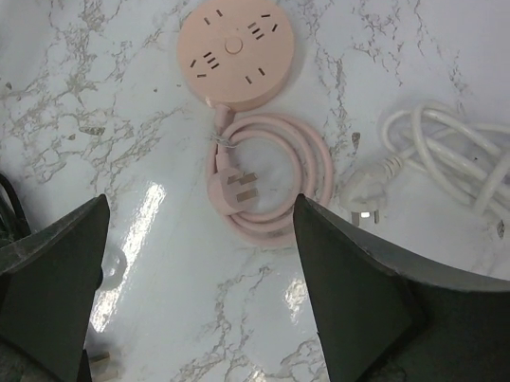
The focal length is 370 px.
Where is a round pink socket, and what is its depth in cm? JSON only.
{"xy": [235, 45], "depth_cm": 31.5}
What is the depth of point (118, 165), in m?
0.344
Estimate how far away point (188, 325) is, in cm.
31.2
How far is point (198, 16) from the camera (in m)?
0.325
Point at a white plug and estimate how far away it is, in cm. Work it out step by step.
Position in the image: (368, 197)
Opposite edges: (348, 179), (385, 194)
Apparent size = sqrt((385 - 348)^2 + (194 - 179)^2) = 40 px
True size ≈ 2.9 cm
Distance from the camera = focal length * true size / apparent size = 370 * 2.9 / 40 = 26.8 cm
